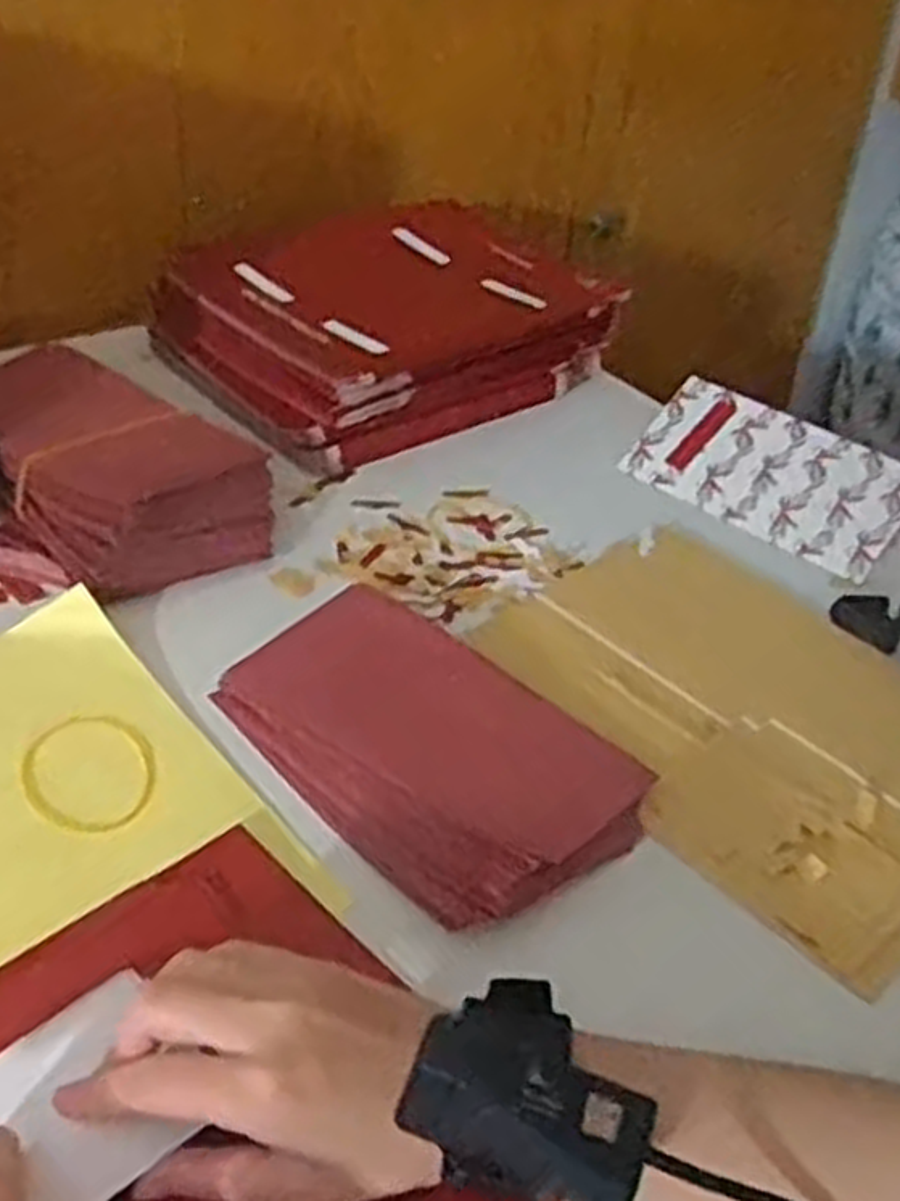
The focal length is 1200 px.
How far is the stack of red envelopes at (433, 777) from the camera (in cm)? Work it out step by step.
Opposite edges: (282, 632), (581, 877)
True size: about 17.4 cm
Size in pixels = sqrt((581 - 282)^2 + (877 - 632)^2) = 387 px
Depth = focal length * true size / size in pixels = 1200 * 17.4 / 387 = 54.0 cm
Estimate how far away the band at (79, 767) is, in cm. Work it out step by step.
Opposite edges: (18, 774), (157, 774)
True size: about 5.9 cm
Size in pixels = 157 - 18 = 139 px
Depth = focal length * true size / size in pixels = 1200 * 5.9 / 139 = 50.9 cm
